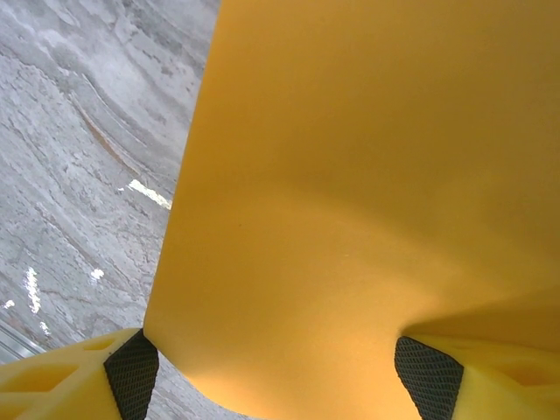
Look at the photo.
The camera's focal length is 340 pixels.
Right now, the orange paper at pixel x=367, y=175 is 5.2 cm from the gripper tips.
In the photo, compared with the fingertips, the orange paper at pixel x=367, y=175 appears higher.
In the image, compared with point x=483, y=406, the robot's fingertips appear higher.
